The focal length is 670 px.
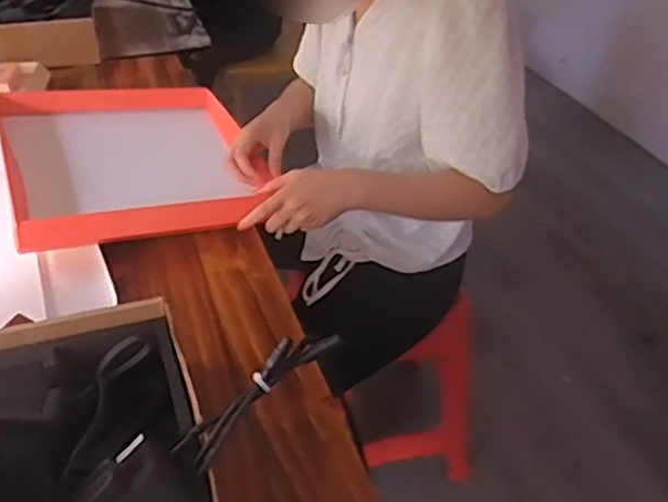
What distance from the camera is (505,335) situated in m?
1.731

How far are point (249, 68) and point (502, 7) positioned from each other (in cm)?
161.2

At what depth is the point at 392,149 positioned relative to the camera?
0.927 meters

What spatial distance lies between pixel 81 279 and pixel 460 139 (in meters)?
0.479

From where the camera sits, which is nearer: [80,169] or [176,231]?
[176,231]

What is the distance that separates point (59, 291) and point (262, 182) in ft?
0.935

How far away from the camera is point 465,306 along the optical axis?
47.40 inches

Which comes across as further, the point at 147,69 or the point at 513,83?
the point at 147,69

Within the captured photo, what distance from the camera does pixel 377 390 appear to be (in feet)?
5.474

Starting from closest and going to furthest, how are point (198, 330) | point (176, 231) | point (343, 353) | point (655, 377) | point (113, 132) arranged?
point (198, 330) → point (176, 231) → point (113, 132) → point (343, 353) → point (655, 377)

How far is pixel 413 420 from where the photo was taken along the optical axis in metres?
1.647

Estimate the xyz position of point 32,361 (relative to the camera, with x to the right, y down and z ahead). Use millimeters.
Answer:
(-255, 93, 568)

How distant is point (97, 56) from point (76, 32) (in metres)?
0.055

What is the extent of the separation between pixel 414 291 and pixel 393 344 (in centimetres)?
10.0

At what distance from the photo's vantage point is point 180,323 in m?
0.712

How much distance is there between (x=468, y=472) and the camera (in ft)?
4.615

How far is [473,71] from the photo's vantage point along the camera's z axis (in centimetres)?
79.9

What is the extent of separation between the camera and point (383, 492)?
4.395ft

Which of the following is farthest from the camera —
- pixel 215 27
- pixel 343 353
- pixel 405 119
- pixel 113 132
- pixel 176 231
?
pixel 215 27

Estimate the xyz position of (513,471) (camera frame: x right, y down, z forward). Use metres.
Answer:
(0.388, 0.476, 1.444)

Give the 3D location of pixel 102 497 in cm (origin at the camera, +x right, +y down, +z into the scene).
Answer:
(-15.1, 16.1, 43.7)

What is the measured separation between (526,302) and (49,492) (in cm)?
155.9

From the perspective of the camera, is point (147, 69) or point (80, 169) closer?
point (80, 169)
